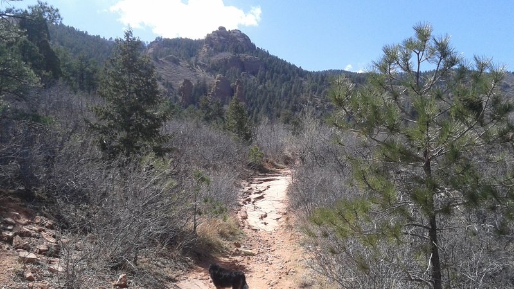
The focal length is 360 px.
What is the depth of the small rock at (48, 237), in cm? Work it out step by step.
Opposite edges: (40, 232), (55, 242)
Actual size ≈ 24.7 cm
Size in the image = √((55 − 40)² + (242 − 232)²) = 18 px
Depth = focal length × actual size / size in the image = 360 × 24.7 / 18 = 494.0 cm
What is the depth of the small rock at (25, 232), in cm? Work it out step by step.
Opposite edges: (17, 232), (32, 232)
Actual size ≈ 19.0 cm
Size in the image = 32 − 17 = 15 px
Depth = focal length × actual size / size in the image = 360 × 19.0 / 15 = 456.0 cm
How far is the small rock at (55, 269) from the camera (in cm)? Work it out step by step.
Opposite edges: (47, 269), (63, 269)
Actual size ≈ 17.8 cm
Size in the image = 63 − 47 = 16 px
Depth = focal length × actual size / size in the image = 360 × 17.8 / 16 = 400.5 cm
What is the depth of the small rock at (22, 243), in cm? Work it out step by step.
Opposite edges: (12, 244), (29, 244)
Actual size ≈ 21.7 cm
Size in the image = 29 − 12 = 17 px
Depth = focal length × actual size / size in the image = 360 × 21.7 / 17 = 459.5 cm
